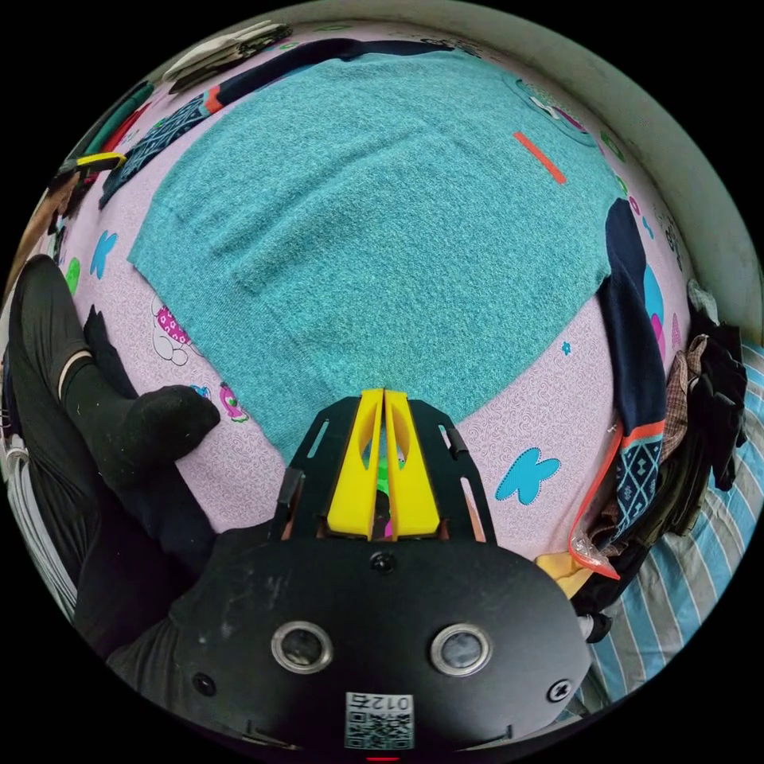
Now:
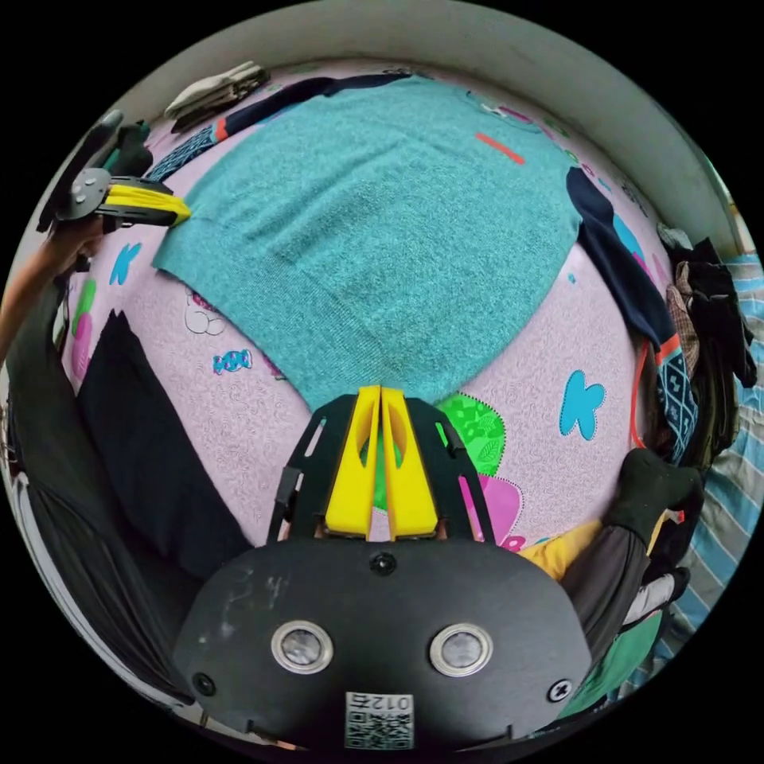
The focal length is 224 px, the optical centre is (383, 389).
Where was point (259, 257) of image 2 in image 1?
[224, 280]
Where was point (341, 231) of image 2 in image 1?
[313, 257]
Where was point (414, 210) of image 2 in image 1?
[405, 235]
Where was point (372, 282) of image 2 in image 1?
[336, 330]
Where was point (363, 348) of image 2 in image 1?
[318, 397]
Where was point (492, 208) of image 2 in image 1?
[505, 242]
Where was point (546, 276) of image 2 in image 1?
[541, 341]
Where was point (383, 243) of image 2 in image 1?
[357, 282]
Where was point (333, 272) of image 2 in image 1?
[297, 311]
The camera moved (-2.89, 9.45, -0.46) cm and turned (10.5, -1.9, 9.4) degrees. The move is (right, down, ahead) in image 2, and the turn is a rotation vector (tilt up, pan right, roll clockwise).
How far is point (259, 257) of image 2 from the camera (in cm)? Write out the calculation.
In image 1: (224, 280)
Lens distortion: too large to triangulate
Estimated depth ≈ 19.5 cm
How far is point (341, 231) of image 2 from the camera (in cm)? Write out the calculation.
In image 1: (313, 257)
Lens distortion: too large to triangulate
Estimated depth ≈ 20.3 cm
